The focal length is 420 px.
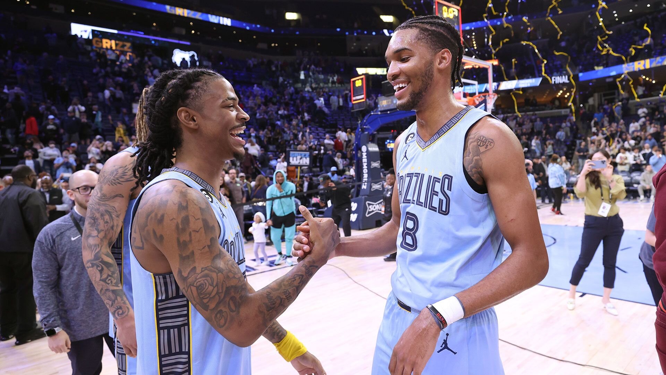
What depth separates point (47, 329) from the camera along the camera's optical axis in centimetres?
248

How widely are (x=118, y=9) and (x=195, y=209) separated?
24.9 metres

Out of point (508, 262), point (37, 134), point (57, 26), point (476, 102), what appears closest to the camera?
point (508, 262)

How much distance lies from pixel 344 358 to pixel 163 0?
2322 cm

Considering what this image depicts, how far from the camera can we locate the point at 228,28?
25812mm

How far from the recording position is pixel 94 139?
1083cm

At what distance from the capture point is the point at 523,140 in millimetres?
19609

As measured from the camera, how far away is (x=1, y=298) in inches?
179

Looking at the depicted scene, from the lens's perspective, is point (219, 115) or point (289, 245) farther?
point (289, 245)

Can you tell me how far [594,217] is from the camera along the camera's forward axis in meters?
4.51

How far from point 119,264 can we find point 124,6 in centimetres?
2362

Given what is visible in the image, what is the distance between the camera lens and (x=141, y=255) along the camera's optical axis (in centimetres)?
134

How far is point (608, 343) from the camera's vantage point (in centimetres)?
381

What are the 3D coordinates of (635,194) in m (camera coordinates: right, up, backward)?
(9.65, -0.24, -13.40)

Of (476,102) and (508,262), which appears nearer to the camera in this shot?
(508,262)

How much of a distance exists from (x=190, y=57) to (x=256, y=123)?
4.89m

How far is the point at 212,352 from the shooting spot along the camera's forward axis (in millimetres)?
1398

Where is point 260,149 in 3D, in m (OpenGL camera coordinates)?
(-2.55, 1.33, -14.74)

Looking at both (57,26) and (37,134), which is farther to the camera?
(57,26)

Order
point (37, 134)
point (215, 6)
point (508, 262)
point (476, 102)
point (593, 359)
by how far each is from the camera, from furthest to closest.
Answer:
point (215, 6) > point (37, 134) > point (476, 102) > point (593, 359) > point (508, 262)

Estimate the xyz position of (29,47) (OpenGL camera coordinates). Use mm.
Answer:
(-10815, 4972, -14961)

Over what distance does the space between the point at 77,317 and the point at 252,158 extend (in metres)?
10.0

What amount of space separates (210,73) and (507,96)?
30.4 m
